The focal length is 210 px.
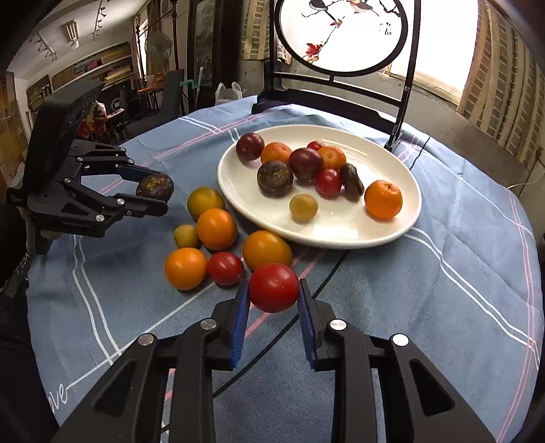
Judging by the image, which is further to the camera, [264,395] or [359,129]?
[359,129]

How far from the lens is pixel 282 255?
164 mm

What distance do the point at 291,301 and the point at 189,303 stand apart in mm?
94

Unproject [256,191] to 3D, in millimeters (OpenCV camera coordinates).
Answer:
(-21, -48, 244)

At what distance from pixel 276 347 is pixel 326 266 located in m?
0.083

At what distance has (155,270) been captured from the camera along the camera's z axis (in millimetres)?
175

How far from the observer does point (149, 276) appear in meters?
0.170

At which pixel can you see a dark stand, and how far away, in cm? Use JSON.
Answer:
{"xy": [340, 85], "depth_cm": 35.7}

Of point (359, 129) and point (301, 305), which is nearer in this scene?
point (301, 305)

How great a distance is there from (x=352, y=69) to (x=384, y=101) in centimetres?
9.8

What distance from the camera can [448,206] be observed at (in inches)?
9.98

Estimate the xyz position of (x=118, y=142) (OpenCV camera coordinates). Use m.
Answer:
(-2.425, -1.396, 2.368)

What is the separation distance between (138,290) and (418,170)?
46.0 centimetres

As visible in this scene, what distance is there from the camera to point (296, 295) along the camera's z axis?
11.3 centimetres

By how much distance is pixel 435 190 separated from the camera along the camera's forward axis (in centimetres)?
27.9

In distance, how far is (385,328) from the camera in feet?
0.460

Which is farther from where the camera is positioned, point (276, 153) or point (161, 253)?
point (276, 153)

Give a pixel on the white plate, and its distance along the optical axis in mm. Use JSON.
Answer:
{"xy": [402, 225], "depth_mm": 185}

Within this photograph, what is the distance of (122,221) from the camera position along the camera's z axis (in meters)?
0.216
